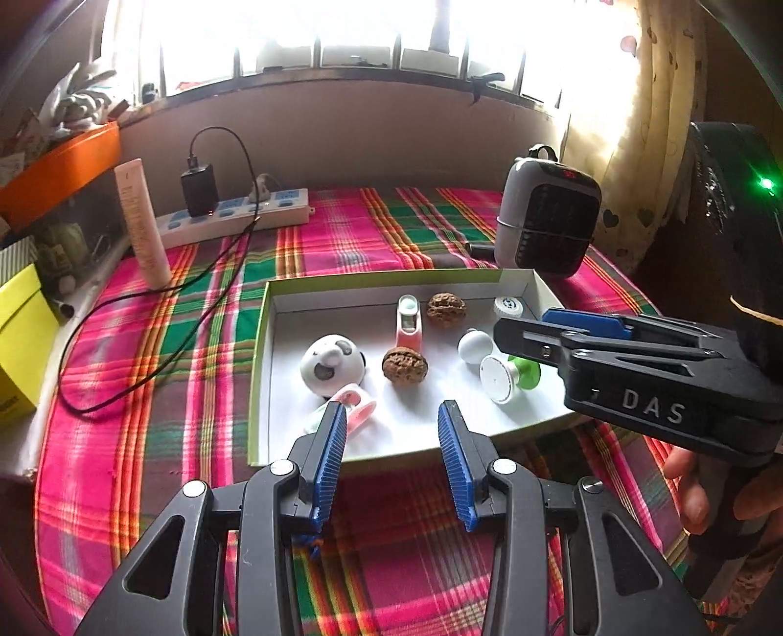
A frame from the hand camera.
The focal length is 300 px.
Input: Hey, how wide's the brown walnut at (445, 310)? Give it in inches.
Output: 1.2
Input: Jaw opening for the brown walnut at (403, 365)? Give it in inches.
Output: 1.2
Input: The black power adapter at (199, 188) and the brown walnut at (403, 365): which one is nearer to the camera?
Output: brown walnut
